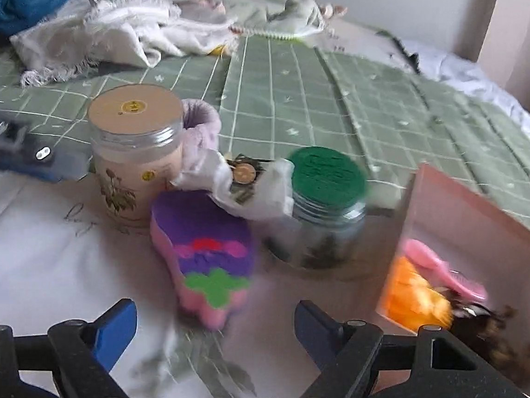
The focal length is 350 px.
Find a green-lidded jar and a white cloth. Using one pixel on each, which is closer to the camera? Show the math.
Green-lidded jar: pixel (318, 235), depth ≈ 24.1 cm
White cloth: pixel (138, 28), depth ≈ 43.4 cm
Comparison: 24.1 < 43.4
Closer: green-lidded jar
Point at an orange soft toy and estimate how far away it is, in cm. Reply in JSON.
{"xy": [413, 304], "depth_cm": 22.2}
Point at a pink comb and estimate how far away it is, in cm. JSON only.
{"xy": [419, 253], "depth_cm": 27.3}
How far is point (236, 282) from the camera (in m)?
0.220
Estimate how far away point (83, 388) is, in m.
0.061
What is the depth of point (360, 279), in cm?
27.0
